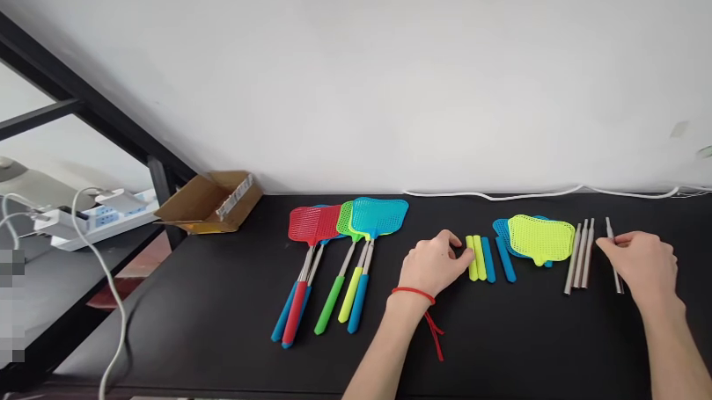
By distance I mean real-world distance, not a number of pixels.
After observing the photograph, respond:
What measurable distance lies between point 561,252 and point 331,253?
378 millimetres

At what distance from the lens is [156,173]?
24.96 inches

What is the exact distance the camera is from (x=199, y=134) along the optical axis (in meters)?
0.580

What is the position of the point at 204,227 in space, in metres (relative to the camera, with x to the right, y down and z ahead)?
(-0.263, 0.062, 0.635)

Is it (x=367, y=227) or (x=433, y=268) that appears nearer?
(x=433, y=268)

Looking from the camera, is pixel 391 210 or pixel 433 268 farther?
pixel 391 210

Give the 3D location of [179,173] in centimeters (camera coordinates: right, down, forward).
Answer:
(-31.7, -7.2, 65.0)

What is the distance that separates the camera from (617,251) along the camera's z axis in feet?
1.052

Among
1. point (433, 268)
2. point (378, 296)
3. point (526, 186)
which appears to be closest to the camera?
point (433, 268)

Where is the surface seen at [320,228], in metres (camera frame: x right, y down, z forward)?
(-0.056, 0.067, 0.564)

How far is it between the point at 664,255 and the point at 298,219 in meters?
0.585

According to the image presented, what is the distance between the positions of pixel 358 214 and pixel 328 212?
67 mm

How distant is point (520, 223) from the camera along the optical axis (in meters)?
0.442

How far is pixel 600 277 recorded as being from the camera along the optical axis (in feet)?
1.128

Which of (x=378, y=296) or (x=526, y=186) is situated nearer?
(x=378, y=296)

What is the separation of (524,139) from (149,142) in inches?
25.29

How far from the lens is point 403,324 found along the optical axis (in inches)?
13.24

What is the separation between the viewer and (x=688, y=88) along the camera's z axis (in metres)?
0.279

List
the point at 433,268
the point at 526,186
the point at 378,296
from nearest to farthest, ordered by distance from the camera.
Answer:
1. the point at 433,268
2. the point at 378,296
3. the point at 526,186

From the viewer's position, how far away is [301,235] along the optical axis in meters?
0.553

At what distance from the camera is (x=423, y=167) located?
0.501 meters

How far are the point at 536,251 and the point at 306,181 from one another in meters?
0.470

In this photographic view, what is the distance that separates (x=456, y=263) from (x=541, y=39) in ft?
1.406
